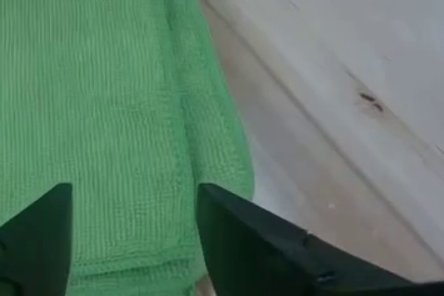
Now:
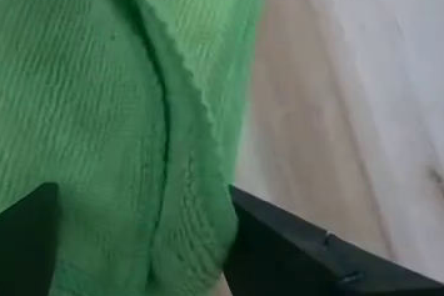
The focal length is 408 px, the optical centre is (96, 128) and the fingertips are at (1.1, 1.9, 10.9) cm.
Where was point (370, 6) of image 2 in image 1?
[271, 0]
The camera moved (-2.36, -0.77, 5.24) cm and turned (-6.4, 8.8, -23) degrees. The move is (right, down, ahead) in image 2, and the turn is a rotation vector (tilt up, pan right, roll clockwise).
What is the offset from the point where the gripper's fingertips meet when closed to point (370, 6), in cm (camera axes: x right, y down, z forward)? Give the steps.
Match in image 1: (271, 0)
Lens distortion: small
Without the rotation = (271, 0) rotated by (6.4, -8.8, 23) degrees = (249, 24)
Shift in x = 249 - 370 = -121 px
Pixels from centre = 249 - 96 = 153 px
Depth = (focal length · move right - pixels from centre · move ahead) / shift = (408 · (-2.36) - 153 · 5.24) / (-121) = (-962.88 - 801.72) / (-121) = -1764.6 / (-121) = 14.6 cm
Right of the camera ≈ 10.0 cm
Down from the camera ≈ -4.4 cm
From the fingertips = (right, down, depth) - fingertips = (10.0, -4.4, 14.6) - (1.1, 1.9, 10.9) = (8.9, -6.3, 3.7) cm
Between the fingers? no
